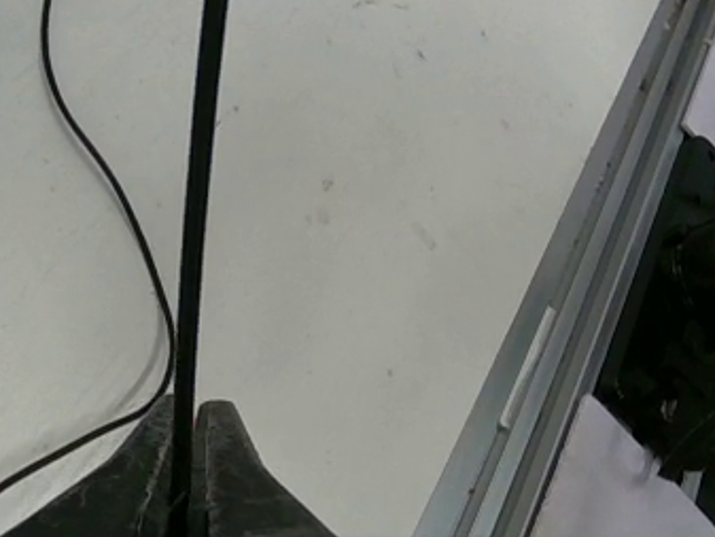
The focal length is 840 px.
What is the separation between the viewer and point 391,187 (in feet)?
1.220

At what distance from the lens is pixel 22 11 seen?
0.290m

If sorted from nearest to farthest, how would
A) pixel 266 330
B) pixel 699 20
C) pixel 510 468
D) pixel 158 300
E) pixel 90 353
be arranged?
pixel 90 353
pixel 158 300
pixel 266 330
pixel 510 468
pixel 699 20

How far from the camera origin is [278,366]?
0.306 m

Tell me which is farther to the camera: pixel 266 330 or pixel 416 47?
pixel 416 47

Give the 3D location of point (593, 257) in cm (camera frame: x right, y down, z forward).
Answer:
(11.7, -0.4, 44.6)

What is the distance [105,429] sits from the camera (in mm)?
257

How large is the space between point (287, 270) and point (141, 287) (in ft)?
0.206

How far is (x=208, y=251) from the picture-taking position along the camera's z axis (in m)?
0.304

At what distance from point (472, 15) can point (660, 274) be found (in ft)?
0.540

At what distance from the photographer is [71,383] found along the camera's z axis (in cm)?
25.6

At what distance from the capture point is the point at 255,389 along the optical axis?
0.296 meters

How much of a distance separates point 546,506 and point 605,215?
0.558ft

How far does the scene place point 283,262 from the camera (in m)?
0.323

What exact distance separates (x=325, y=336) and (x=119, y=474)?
0.736ft

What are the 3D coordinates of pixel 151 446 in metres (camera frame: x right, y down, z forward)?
(-0.028, 0.025, 0.111)

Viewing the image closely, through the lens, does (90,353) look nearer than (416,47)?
Yes

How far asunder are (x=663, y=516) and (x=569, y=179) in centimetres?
17.1

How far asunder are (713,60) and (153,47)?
398mm

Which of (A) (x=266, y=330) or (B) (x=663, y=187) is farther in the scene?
(B) (x=663, y=187)

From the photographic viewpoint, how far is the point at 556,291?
1.380 ft

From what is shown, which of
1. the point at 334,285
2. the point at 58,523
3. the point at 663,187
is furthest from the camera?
the point at 663,187

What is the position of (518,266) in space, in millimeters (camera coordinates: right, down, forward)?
(73, 0, 405)
